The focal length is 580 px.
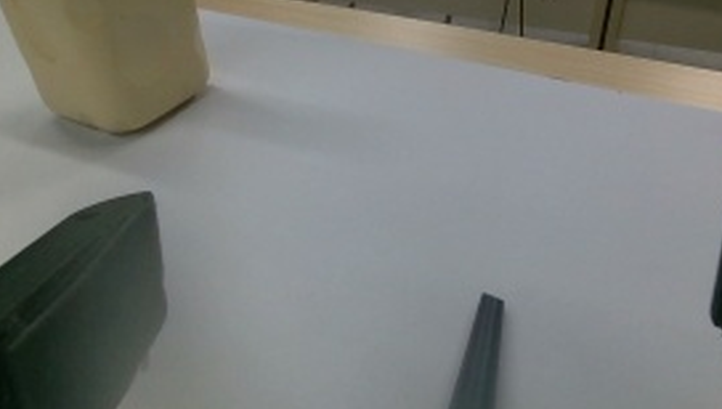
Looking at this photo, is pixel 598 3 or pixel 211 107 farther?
pixel 598 3

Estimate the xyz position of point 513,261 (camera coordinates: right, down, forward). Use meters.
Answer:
(0.064, 0.024, 0.241)

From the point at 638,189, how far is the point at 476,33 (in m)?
0.245

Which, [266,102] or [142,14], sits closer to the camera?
[142,14]

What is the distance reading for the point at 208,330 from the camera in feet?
0.736

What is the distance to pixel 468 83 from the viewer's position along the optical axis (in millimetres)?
362

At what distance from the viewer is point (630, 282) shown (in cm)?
22.8

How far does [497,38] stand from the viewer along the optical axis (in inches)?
18.23

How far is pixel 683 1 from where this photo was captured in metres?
1.240

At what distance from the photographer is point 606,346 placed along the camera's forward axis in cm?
20.6

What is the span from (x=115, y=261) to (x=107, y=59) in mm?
259

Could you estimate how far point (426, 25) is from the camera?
0.489m

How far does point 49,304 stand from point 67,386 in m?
0.010

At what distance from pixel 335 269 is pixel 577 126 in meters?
0.167

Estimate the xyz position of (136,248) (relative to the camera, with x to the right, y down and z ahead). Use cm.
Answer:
(-3.2, 0.6, 8.3)

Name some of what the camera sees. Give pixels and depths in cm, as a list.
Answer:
- dark handle [471, 402]: 18.0 cm

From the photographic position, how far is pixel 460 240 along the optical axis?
25.4 centimetres

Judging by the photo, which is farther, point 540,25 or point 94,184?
point 540,25
